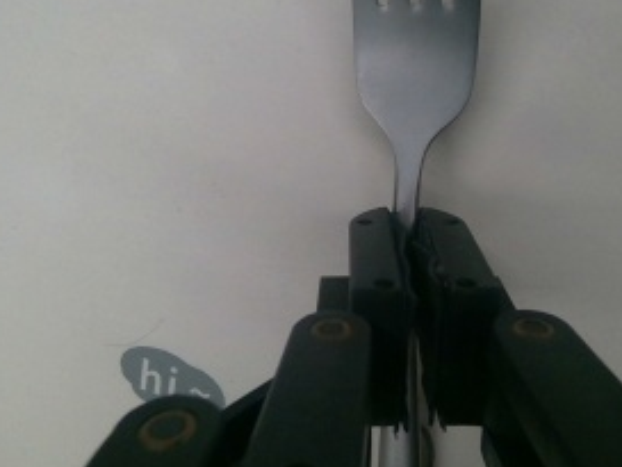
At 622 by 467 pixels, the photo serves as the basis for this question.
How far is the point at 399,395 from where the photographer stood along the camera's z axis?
74mm

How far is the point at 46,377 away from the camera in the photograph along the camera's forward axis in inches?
6.32

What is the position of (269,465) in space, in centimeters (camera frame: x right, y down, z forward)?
(-0.4, 2.2, 4.9)

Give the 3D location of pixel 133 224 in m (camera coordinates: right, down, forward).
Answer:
(-0.048, -0.003, 0.139)

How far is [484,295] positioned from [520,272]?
4.9 centimetres

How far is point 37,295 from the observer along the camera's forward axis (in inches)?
6.08

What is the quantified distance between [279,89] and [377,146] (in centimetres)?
2.7

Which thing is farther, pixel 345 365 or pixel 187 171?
pixel 187 171

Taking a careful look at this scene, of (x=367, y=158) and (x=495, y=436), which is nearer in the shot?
(x=495, y=436)

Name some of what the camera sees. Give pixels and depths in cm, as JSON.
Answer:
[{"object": "fork", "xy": [415, 53], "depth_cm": 8.4}]

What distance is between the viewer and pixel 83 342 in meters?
0.154

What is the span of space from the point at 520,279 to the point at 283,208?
6.0 cm

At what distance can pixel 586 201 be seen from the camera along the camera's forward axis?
0.342ft

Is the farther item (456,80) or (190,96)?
(190,96)

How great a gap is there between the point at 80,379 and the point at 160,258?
0.050m

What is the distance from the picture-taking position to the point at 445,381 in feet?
0.245

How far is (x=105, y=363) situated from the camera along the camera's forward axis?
15.3 centimetres

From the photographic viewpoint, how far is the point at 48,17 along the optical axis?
0.436 feet
